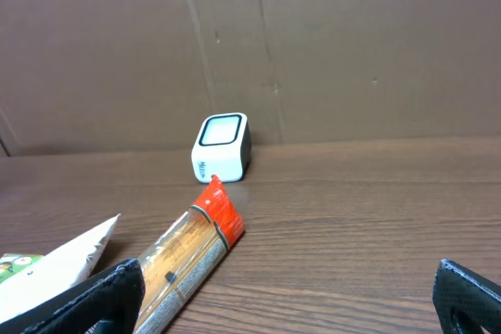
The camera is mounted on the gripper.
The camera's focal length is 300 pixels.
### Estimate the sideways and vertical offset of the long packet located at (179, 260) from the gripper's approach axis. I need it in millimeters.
left: 107 mm, down: 137 mm

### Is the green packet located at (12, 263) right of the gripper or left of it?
left

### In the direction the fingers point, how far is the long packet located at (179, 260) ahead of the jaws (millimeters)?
approximately 159 mm

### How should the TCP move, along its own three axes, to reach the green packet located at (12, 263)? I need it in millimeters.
left: 327 mm, down: 182 mm, forward: 200 mm

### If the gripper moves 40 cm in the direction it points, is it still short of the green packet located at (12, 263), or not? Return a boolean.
false

